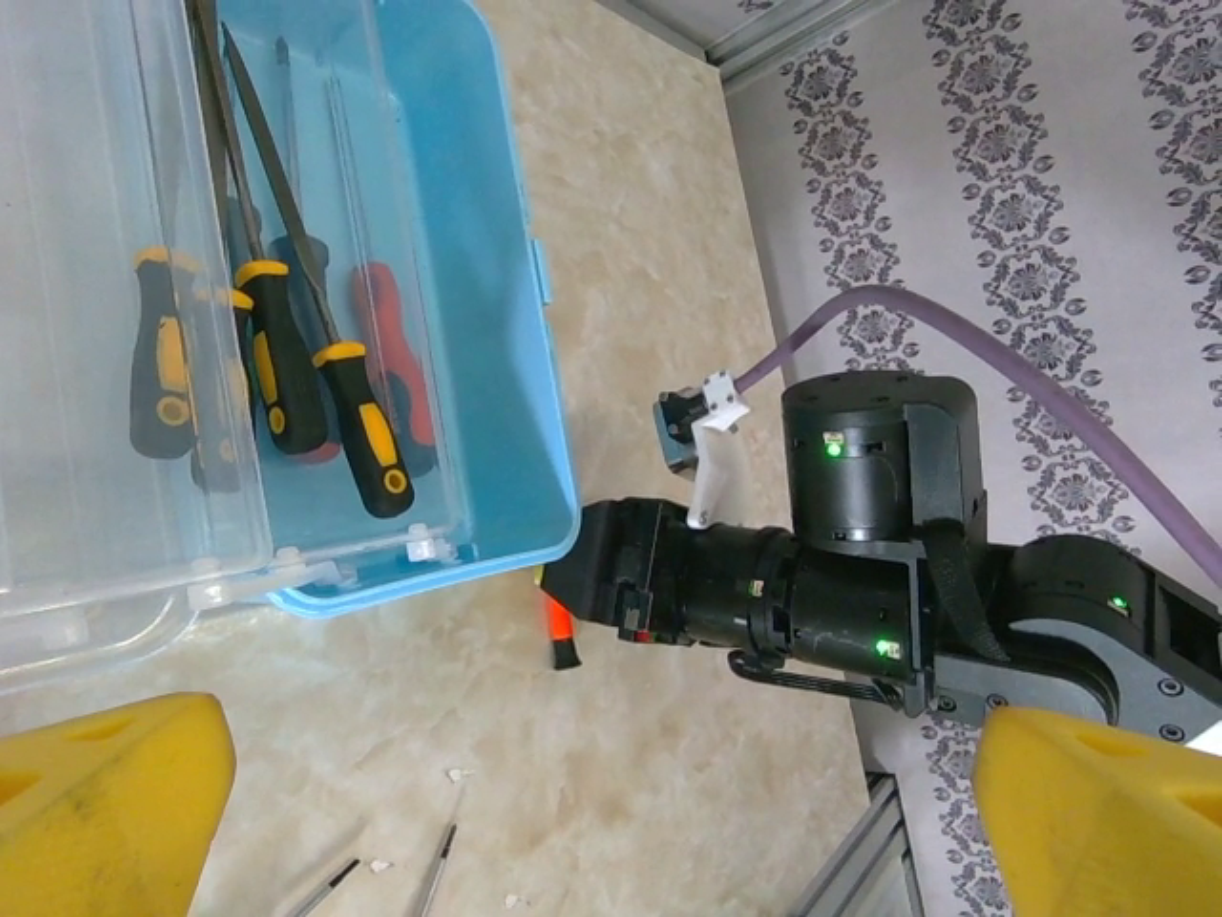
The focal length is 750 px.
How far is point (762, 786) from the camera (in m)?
0.555
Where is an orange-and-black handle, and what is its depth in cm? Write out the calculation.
Pixel: (371, 447)
Endpoints: (336, 345), (394, 514)
Apparent span = sqrt((394 - 336)**2 + (514 - 345)**2) = 179 px
Real span ~ 6.0 cm
Depth = focal length * real span / apparent span = 750 * 6.0 / 179 = 25.1 cm
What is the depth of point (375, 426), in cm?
25.3
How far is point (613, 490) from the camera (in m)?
0.484
